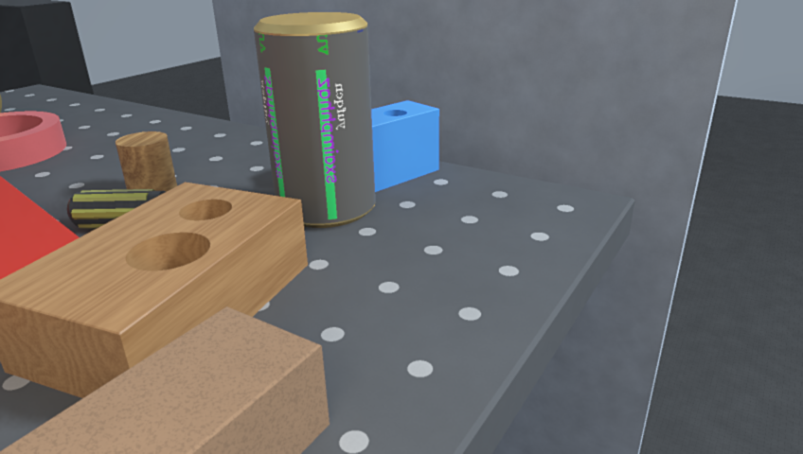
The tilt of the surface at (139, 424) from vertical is 90 degrees.
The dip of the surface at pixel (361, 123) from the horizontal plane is 90 degrees.
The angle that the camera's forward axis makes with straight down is 64 degrees.
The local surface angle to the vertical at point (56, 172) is 90 degrees.
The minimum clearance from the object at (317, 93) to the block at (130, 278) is 37 mm.
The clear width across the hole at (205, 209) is 26 mm.
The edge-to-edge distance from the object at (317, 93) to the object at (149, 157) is 88 mm.
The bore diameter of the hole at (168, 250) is 36 mm.
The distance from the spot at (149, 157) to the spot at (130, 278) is 190 mm.
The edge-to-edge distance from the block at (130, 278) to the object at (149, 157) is 88 mm.
